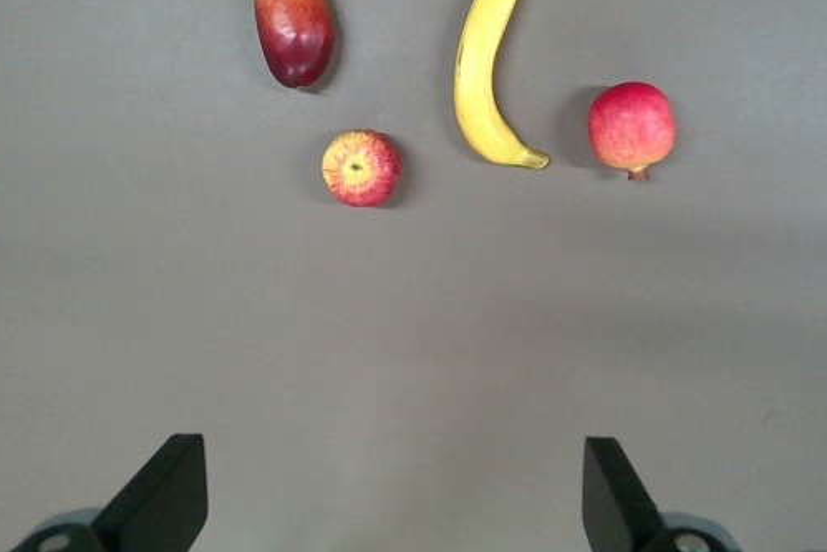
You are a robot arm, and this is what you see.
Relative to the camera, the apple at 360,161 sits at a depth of 23 inches.
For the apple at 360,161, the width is 3 inches.
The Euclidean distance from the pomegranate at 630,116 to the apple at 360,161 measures 9 inches.
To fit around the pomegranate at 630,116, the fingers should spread 3 inches.
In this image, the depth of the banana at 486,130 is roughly 23 inches.
